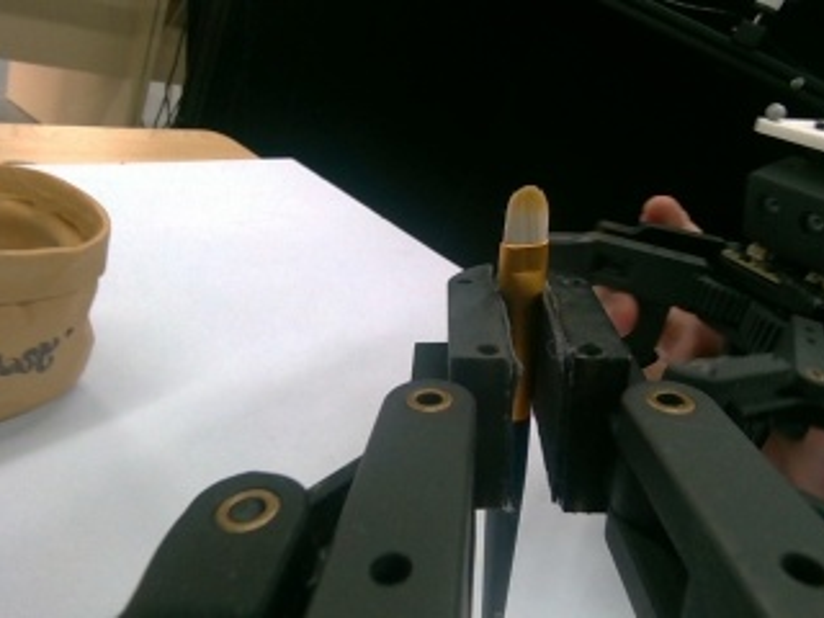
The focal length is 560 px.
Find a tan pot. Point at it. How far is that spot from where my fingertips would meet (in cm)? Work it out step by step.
Where the fingertips would meet: pixel (505, 346), depth ~ 11.4 cm
Tan pot: pixel (1, 310), depth ~ 18.2 cm
Ahead = object depth - fingertip depth = 18.2 - 11.4 = 6.8 cm
Right of the fingertips ~ -16.0 cm
Down from the fingertips ~ -0.7 cm
Total distance = sqrt(ahead**2 + right**2 + down**2) = sqrt(6.8**2 + (-16.0)**2 + (-0.7)**2) = 17.4 cm
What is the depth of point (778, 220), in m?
0.201
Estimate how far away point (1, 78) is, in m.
1.935
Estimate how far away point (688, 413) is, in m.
0.071
